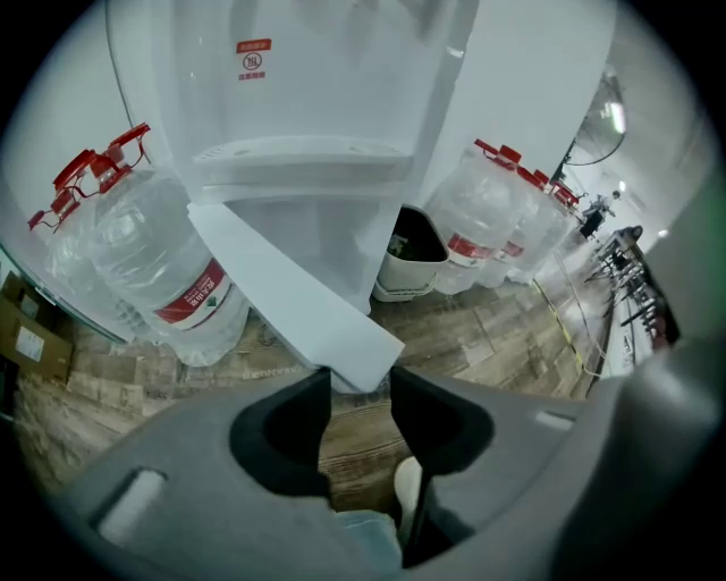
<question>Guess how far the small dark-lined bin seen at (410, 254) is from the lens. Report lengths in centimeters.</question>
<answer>Around 49.7 cm.</answer>
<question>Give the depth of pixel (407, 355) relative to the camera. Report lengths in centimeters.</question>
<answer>Around 48.1 cm.</answer>
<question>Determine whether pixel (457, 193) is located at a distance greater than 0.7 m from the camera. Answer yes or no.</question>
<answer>No.</answer>
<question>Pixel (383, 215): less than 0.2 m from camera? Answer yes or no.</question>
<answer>No.</answer>
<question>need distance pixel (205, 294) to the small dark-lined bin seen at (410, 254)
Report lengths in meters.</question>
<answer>Around 0.523 m.</answer>
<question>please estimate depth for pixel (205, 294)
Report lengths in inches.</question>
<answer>Around 10.9 in.</answer>
